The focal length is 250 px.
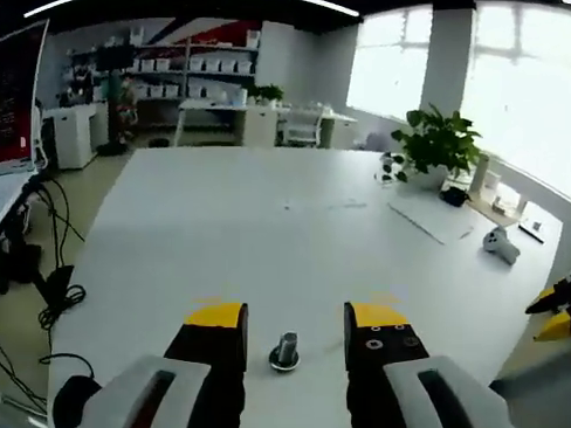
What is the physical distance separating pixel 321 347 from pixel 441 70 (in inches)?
125.27

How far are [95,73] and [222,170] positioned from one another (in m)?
4.238

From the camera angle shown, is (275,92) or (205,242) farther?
(275,92)

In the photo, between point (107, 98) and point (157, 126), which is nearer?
point (107, 98)

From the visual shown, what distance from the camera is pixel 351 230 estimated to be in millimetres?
601

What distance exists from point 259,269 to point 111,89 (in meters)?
4.237

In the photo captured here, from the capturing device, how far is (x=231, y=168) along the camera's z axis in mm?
873

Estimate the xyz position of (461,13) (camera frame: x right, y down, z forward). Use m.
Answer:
(2.078, -2.292, 1.573)

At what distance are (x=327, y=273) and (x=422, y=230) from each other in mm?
372

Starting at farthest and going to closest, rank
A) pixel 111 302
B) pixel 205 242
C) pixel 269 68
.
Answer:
pixel 269 68, pixel 205 242, pixel 111 302

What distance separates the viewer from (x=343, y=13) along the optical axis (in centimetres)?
383.5

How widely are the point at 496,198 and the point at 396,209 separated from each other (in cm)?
75.6

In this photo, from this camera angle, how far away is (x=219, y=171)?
2.756 ft

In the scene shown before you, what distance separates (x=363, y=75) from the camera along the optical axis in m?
3.647

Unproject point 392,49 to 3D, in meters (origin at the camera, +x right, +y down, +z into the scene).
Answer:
(1.649, -2.490, 2.910)

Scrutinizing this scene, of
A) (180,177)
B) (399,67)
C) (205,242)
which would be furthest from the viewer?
(399,67)

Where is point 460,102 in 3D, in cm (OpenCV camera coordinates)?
(194.4, -119.3, 201.8)

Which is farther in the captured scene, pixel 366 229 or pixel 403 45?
pixel 403 45

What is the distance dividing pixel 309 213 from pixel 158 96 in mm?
5270

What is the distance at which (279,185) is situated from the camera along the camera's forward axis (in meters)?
0.795

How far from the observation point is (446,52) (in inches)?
78.48

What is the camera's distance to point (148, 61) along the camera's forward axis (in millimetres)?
4011

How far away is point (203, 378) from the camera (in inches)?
2.27
